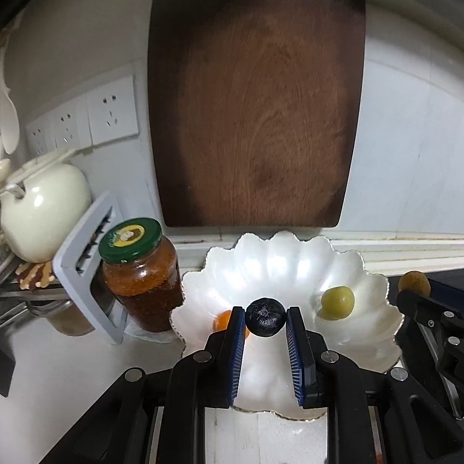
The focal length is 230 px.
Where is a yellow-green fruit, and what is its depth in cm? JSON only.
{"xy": [337, 300], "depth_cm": 29.3}
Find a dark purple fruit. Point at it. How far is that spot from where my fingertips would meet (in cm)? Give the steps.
Where the fingertips would meet: pixel (264, 314), depth ≈ 13.1 cm
Dark purple fruit: pixel (264, 315), depth ≈ 11.6 cm
Forward = object depth - fingertip depth = 11.6 - 13.1 = -1.5 cm
Right of the fingertips ≈ 0.0 cm
Down from the fingertips ≈ -0.3 cm
Total distance = √(forward² + right² + down²) = √((-1.5)² + 0.0² + (-0.3)²) = 1.5 cm
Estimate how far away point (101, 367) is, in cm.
23.8
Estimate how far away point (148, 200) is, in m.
0.33
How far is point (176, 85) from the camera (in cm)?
20.5
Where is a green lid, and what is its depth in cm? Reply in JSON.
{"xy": [135, 237], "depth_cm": 22.9}
